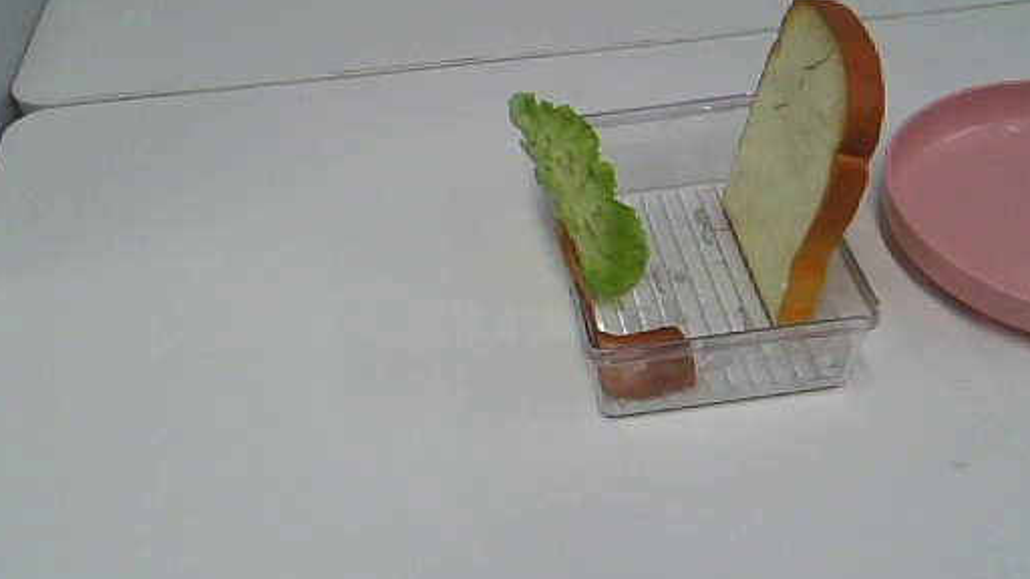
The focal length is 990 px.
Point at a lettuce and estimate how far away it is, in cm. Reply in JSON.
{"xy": [606, 230], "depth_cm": 50.1}
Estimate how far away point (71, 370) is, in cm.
50.7
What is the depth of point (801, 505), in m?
0.436
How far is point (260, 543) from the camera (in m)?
0.434
